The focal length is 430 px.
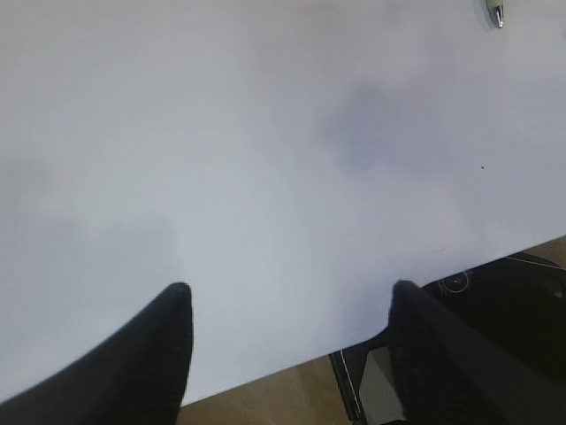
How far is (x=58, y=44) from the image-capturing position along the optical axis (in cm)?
36.8

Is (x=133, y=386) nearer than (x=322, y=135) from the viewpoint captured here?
Yes

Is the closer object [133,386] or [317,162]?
[133,386]

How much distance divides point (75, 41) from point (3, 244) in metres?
0.18

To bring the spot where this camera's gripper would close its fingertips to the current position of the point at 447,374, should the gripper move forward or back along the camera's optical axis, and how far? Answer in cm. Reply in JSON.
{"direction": "back", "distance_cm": 3.7}

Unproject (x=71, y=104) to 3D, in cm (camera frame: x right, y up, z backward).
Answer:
(-17.5, 7.8, -36.3)

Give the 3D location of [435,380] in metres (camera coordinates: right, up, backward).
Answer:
(0.031, -0.037, -0.090)

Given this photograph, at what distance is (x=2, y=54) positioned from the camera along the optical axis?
0.37 meters

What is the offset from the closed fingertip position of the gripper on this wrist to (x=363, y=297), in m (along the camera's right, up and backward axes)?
(0.060, -0.046, -0.218)

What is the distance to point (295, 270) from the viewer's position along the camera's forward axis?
343 millimetres

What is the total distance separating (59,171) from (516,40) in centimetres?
38.4

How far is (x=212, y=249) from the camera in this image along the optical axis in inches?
13.68

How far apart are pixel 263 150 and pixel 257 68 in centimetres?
6.9

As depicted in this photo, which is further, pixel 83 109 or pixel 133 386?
pixel 83 109

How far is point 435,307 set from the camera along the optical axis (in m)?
0.10

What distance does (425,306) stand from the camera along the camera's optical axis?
101 millimetres

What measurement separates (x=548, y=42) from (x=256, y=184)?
261mm

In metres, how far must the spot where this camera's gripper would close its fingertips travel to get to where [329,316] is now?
0.23

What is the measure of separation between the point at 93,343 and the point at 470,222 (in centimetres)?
31.0

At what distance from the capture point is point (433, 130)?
34.9cm

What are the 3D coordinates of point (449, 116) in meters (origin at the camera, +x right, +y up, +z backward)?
(0.133, 0.065, -0.349)

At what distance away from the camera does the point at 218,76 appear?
359mm

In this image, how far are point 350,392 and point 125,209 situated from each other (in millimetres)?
812

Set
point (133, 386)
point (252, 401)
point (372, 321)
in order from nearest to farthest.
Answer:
point (133, 386)
point (372, 321)
point (252, 401)

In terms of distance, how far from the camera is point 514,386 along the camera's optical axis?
7.1 centimetres

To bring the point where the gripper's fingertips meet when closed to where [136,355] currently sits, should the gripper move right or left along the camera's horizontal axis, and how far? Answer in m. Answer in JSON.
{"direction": "left", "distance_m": 0.030}

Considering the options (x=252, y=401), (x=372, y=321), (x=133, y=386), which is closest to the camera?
(x=133, y=386)
